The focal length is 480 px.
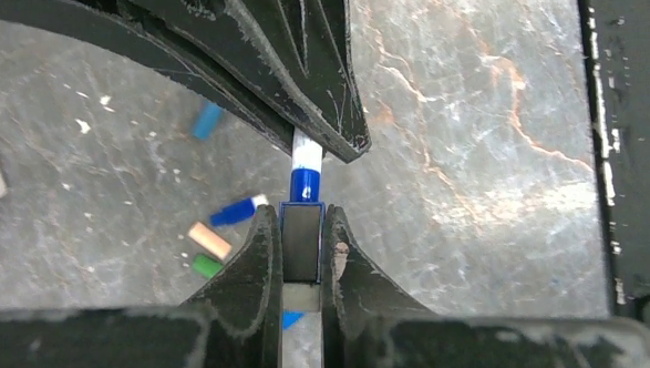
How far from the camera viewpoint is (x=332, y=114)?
0.14 m

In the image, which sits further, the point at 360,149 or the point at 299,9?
the point at 360,149

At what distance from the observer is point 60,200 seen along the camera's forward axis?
1.130ft

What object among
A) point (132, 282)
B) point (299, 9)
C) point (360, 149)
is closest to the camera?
point (299, 9)

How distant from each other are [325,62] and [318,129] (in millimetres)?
20

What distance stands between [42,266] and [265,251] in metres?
0.32

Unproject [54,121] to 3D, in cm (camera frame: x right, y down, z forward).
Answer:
(-19.6, -4.5, 33.7)

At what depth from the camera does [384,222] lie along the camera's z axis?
0.34m

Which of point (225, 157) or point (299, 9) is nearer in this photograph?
point (299, 9)

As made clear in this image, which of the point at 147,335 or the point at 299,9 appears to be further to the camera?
the point at 299,9

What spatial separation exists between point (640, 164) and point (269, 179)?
9.88 inches

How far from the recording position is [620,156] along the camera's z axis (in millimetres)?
324

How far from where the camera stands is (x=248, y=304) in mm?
78

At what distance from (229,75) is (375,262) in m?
0.24

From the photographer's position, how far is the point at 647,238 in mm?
329

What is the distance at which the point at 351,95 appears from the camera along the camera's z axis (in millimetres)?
152

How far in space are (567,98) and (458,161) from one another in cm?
8.3

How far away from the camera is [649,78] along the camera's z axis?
317 mm

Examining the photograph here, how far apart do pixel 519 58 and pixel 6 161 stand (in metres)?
0.37

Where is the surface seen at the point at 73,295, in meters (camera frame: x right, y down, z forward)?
(-0.187, 0.082, 0.353)

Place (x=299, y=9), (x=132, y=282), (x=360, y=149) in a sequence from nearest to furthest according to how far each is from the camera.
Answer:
(x=299, y=9) < (x=360, y=149) < (x=132, y=282)

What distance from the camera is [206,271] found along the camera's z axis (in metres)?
0.34

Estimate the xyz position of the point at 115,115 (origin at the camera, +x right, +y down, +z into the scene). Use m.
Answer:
(-0.150, -0.049, 0.335)
